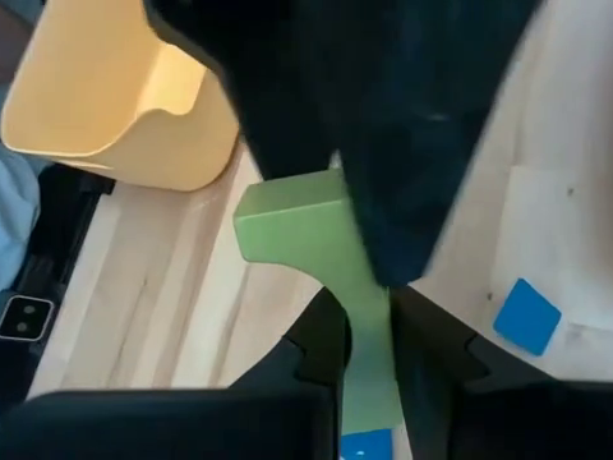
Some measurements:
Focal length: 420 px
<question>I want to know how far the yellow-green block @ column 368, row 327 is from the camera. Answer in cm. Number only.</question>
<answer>9</answer>
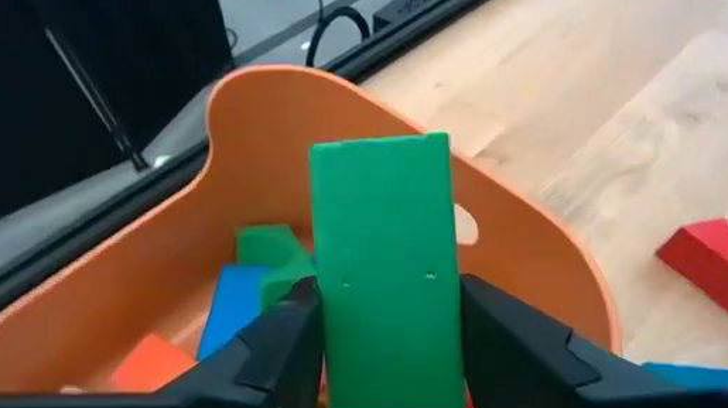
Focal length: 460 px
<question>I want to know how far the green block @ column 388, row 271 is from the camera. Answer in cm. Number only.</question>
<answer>10</answer>
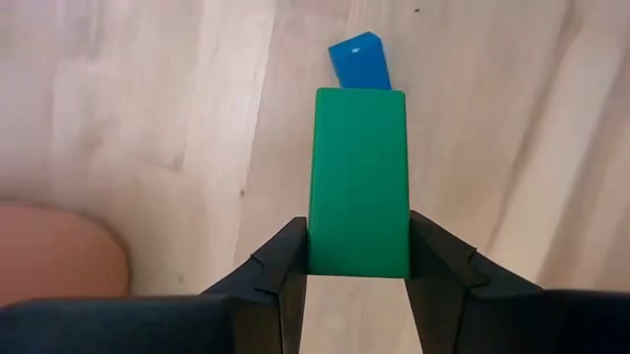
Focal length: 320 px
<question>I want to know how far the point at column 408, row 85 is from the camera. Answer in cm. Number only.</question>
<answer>22</answer>
